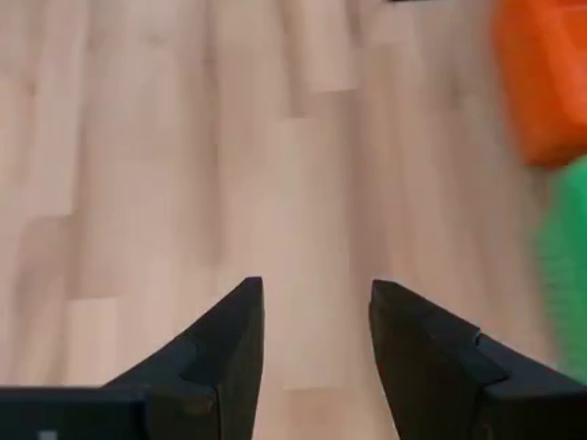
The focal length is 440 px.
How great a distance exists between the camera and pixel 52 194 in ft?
1.336

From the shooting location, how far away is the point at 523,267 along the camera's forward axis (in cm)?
38.0

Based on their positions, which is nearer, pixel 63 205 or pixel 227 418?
pixel 227 418

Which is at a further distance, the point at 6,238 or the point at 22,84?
the point at 22,84

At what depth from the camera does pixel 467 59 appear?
44.1 centimetres

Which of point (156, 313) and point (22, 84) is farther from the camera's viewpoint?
point (22, 84)

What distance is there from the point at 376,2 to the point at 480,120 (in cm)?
16.7

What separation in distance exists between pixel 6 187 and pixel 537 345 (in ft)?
1.603

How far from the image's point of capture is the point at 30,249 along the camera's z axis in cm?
39.2

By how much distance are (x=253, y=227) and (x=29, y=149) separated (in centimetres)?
23.5

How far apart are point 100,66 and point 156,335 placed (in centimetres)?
27.9

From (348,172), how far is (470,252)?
0.126m

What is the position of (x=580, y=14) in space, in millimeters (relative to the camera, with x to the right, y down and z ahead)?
(271, -194, 422)

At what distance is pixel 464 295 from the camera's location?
14.73 inches

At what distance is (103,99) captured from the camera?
0.437m

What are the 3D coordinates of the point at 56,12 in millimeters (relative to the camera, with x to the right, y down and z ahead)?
(-256, -224, 470)

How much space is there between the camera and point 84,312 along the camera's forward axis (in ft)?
1.231

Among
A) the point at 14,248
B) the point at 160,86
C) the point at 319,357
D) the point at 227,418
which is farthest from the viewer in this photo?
the point at 160,86

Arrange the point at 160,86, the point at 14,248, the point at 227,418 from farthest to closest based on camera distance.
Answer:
1. the point at 160,86
2. the point at 14,248
3. the point at 227,418

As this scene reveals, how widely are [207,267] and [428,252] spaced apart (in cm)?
19.1

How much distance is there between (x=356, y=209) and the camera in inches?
15.66

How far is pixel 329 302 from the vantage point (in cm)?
37.4

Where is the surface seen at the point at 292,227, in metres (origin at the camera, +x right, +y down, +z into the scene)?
(-0.002, 0.007, 0.394)
